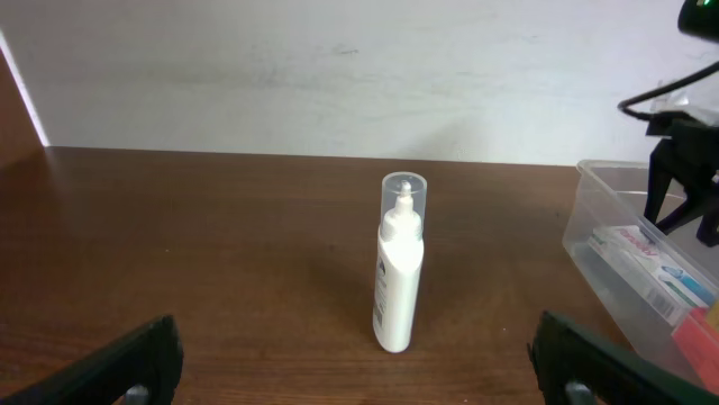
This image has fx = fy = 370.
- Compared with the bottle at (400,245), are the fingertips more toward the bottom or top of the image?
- Bottom
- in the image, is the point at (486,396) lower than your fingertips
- Yes
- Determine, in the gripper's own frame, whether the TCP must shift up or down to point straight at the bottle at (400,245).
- Down
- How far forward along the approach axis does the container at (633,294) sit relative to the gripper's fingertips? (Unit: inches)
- Approx. 6.6 in
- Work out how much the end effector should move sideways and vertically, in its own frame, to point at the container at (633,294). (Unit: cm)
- Right by 22.7 cm / down by 12.8 cm
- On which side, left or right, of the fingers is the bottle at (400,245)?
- Right
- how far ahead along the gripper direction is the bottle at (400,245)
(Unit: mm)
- Approx. 137 mm
